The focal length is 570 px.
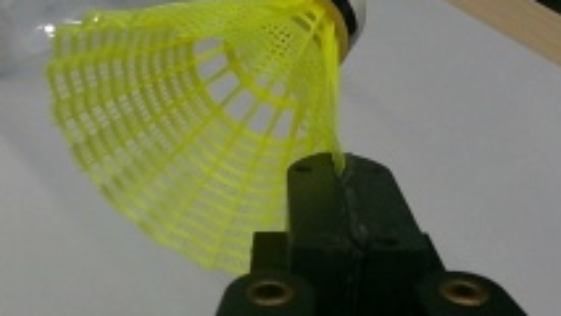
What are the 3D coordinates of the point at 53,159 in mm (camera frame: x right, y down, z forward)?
(-116, 1, 294)

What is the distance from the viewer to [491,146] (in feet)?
1.056

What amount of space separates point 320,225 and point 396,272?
1.4 cm

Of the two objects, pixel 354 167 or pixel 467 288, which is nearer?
pixel 467 288

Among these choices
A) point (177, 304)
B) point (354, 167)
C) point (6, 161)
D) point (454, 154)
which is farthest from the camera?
point (454, 154)

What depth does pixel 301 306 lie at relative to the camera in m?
0.068

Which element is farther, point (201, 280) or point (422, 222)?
point (422, 222)

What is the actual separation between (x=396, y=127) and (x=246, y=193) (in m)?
0.178

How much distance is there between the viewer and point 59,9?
1.235 ft

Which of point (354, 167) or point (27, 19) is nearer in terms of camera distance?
point (354, 167)

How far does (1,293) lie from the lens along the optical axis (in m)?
0.243

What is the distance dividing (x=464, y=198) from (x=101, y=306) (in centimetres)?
18.5

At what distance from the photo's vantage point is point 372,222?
0.085 m

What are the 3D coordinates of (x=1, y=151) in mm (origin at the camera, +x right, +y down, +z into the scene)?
(-143, -3, 295)

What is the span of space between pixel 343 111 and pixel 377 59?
57 millimetres

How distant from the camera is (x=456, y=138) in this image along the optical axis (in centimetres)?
32.4

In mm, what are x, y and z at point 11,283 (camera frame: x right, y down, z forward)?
(-116, 54, 247)

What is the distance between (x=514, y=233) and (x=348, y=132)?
0.333 ft

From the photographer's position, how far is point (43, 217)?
0.887 feet

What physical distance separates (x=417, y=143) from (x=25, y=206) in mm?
206

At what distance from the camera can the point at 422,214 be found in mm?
287

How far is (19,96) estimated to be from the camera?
322 millimetres

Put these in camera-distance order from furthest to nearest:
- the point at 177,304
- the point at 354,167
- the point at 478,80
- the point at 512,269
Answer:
1. the point at 478,80
2. the point at 512,269
3. the point at 177,304
4. the point at 354,167
